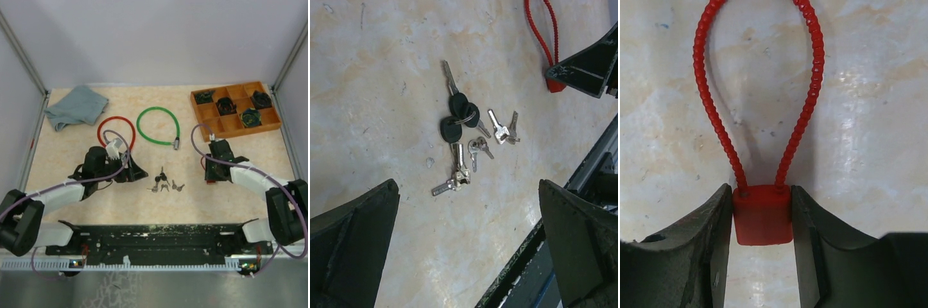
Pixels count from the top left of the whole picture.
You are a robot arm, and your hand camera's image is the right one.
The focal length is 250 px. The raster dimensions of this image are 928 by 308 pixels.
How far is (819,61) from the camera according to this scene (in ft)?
0.40

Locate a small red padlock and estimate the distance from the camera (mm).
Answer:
(762,218), 138 mm

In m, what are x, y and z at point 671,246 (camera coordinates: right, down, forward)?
(-0.026, 0.023, 0.062)

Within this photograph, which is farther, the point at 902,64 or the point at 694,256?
the point at 902,64

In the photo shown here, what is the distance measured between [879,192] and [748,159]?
0.265 feet

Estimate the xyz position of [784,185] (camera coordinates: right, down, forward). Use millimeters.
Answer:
(5, 18, 139)

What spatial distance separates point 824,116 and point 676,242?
0.319 feet

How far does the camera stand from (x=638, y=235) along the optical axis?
17.5 centimetres

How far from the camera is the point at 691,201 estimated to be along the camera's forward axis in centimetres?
16.1

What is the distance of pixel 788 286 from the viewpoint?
0.598 ft

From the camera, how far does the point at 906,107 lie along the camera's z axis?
0.13 meters

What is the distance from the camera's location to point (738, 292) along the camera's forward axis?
7.41 inches

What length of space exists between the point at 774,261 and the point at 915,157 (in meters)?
0.11

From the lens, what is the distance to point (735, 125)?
141 mm

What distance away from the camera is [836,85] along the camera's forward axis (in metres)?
0.13

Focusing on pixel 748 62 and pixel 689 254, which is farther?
pixel 748 62

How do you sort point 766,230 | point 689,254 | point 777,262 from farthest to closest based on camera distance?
1. point 777,262
2. point 766,230
3. point 689,254

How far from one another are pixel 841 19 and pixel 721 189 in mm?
102
